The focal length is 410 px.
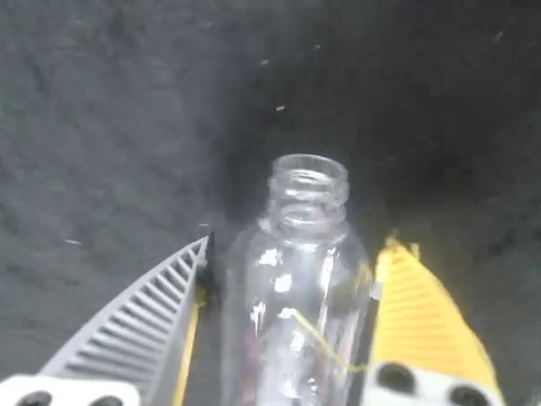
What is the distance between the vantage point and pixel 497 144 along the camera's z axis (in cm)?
12.4

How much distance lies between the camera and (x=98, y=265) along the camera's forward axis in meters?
0.144

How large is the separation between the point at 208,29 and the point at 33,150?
2.58 inches

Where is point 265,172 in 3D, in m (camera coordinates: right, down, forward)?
(-0.001, -0.009, 0.128)

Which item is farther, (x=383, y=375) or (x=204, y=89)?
(x=204, y=89)

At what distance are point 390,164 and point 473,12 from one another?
0.045 metres

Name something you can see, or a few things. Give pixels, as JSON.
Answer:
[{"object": "clear bottle", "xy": [307, 254]}]

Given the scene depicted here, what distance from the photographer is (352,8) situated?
10.8 centimetres

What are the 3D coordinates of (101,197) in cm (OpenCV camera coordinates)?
(-5.4, -0.2, 13.2)

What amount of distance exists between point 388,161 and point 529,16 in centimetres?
5.2

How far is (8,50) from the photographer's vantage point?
11.2 cm

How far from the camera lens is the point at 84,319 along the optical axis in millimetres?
155

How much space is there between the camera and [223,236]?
139 mm

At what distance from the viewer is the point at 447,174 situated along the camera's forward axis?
128mm

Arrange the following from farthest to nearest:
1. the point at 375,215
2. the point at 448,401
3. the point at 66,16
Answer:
the point at 375,215, the point at 66,16, the point at 448,401

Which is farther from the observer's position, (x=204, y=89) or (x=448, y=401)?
(x=204, y=89)

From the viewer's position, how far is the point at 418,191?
13.1cm

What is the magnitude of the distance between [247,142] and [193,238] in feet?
0.127
